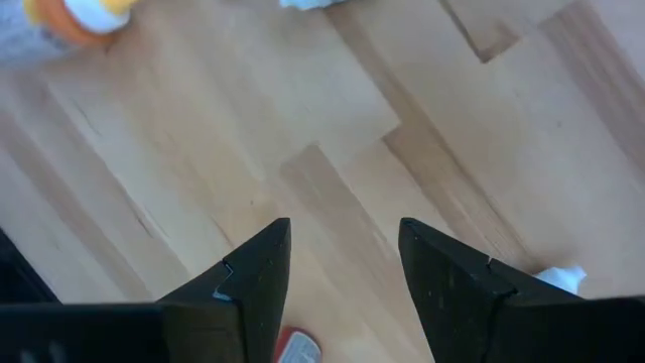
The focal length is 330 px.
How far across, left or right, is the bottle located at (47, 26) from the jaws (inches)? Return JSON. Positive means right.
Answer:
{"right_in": -6.1}
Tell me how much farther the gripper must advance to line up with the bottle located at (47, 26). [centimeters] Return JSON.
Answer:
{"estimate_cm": 9.4}
